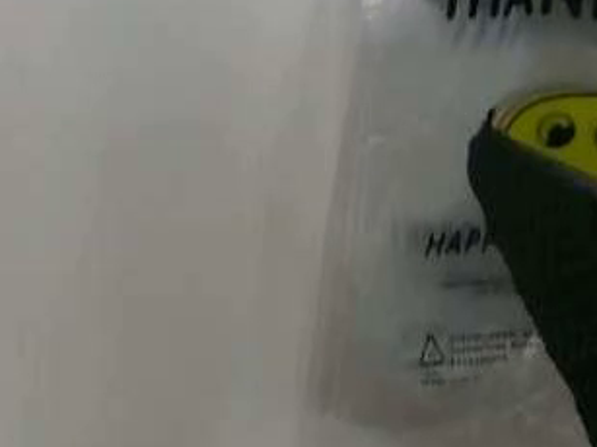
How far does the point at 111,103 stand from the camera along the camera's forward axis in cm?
45.6

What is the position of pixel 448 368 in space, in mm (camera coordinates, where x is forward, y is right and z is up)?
(514, 107, -80)

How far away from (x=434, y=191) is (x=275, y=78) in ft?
0.420

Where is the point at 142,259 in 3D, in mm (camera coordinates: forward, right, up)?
(502, -126, -23)

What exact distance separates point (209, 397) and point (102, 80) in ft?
0.749

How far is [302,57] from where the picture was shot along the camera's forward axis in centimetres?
47.1

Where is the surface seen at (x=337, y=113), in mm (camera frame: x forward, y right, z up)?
(489, 28, 62)

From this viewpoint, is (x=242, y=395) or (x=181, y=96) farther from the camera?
(x=242, y=395)

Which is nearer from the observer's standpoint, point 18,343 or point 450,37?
point 450,37

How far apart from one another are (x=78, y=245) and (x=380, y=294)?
233mm

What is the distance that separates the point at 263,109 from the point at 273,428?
0.721 feet

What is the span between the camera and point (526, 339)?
0.539m

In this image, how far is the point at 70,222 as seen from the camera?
0.481 metres

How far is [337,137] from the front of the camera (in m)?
0.494

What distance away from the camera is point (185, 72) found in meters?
0.459

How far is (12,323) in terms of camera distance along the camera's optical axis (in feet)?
1.641

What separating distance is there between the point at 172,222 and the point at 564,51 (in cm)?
29.5

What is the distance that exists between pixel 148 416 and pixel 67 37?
25.9cm

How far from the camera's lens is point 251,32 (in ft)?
1.503

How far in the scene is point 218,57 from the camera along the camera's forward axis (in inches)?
18.11

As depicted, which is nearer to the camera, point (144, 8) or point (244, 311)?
point (144, 8)
